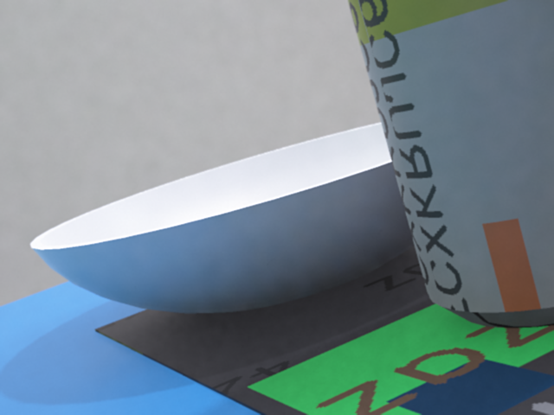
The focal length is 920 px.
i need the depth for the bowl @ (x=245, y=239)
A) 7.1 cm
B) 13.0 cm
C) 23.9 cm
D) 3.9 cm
C
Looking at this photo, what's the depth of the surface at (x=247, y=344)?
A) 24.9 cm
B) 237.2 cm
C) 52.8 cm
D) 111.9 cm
A
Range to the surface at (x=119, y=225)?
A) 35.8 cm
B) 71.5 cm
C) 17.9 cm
A
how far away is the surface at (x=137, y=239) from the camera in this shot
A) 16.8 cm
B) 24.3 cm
B
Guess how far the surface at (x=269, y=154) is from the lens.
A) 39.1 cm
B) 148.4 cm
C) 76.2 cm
A
